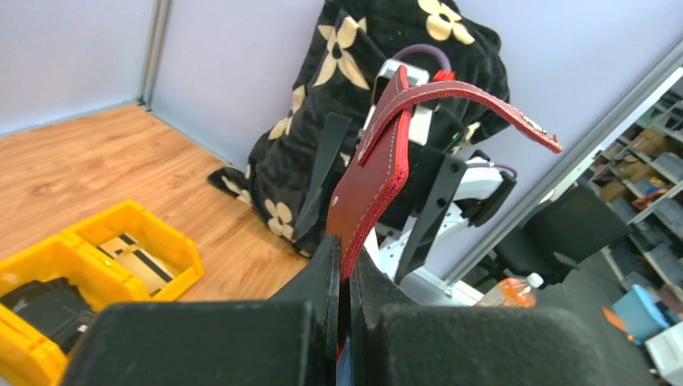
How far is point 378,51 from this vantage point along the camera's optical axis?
60.1 centimetres

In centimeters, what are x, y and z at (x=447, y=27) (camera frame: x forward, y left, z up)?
(59.5, -17.2, 29.1)

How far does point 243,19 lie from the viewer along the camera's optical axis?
84.0 centimetres

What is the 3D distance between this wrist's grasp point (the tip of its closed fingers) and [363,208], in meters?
0.036

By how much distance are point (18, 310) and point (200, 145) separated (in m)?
0.575

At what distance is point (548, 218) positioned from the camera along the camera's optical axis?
254.5 cm

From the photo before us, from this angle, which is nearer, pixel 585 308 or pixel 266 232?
pixel 266 232

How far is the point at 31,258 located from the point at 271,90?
1.980 ft

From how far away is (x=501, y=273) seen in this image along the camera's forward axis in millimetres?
2510

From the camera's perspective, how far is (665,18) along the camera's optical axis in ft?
2.050

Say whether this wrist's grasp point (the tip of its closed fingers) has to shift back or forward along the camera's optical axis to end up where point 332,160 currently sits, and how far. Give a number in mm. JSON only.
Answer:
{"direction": "forward", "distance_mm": 152}

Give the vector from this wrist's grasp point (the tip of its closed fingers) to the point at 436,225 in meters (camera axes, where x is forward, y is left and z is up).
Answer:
(0.143, -0.075, -0.006)

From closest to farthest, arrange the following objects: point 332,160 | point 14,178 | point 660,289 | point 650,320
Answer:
1. point 332,160
2. point 14,178
3. point 650,320
4. point 660,289

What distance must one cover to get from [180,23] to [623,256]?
535.5 cm

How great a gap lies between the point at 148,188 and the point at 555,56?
0.888 meters

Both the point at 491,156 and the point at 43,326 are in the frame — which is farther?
the point at 491,156

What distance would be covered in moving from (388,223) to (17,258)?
48.6 cm

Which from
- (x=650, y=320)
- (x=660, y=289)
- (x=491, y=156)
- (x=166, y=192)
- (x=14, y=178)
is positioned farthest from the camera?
(x=660, y=289)

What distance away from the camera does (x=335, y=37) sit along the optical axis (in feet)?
2.136

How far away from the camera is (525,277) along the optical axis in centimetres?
228.9

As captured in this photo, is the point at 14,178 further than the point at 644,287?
No

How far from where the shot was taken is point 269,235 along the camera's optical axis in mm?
810

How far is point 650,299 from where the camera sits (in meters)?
3.389

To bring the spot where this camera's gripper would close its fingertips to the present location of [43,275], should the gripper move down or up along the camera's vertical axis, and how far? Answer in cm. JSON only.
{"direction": "down", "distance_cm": 9.6}

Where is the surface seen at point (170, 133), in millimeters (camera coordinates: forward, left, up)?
(912, 468, 166)

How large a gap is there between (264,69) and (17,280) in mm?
644

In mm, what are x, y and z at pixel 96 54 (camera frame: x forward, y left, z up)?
(781, 572, 324)
